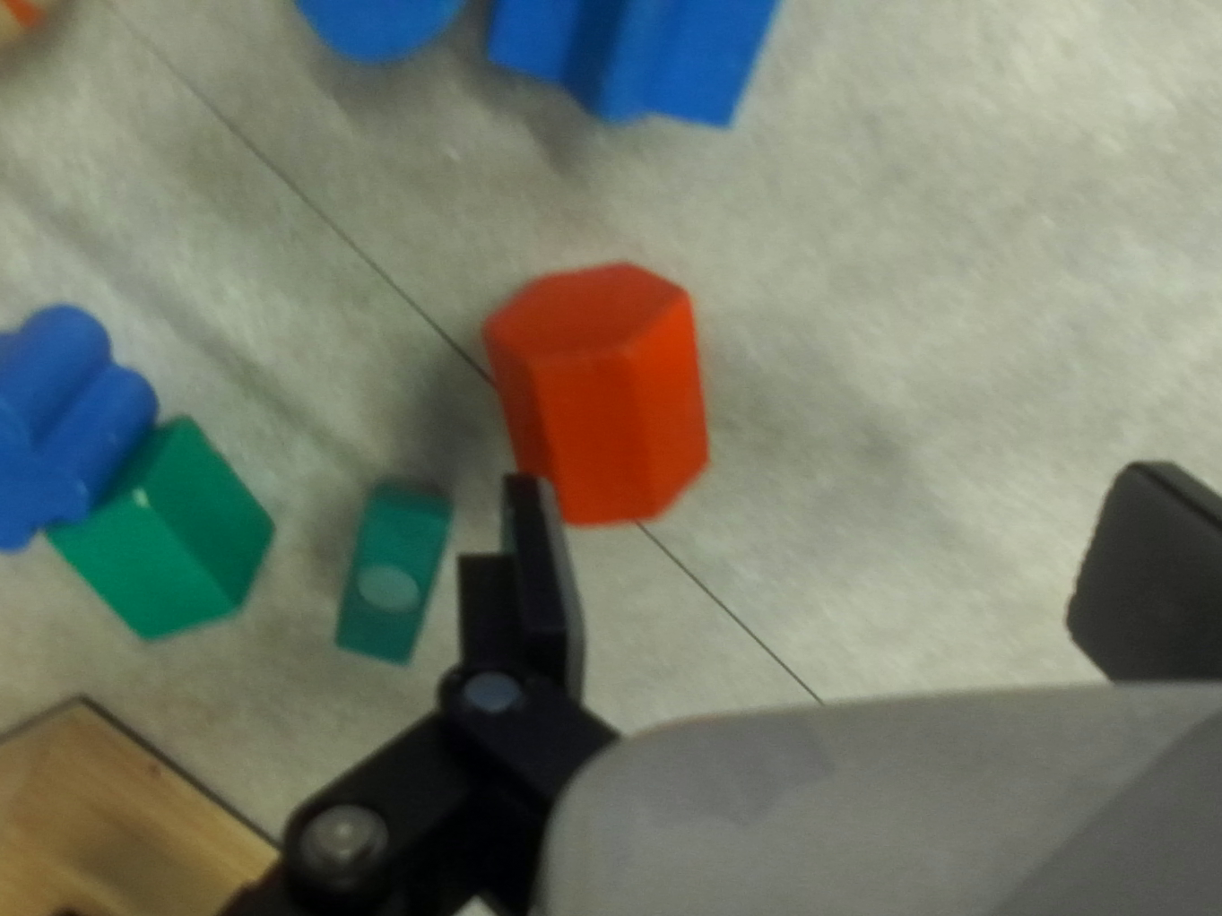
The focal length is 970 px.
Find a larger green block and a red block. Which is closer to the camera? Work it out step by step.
Larger green block: pixel (169, 529), depth ≈ 22.4 cm
Red block: pixel (599, 395), depth ≈ 18.1 cm
Comparison: 18.1 < 22.4
Closer: red block
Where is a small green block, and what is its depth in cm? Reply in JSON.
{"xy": [392, 570], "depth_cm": 23.1}
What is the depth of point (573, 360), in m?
0.18
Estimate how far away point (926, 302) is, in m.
0.20
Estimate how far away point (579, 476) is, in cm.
19.3
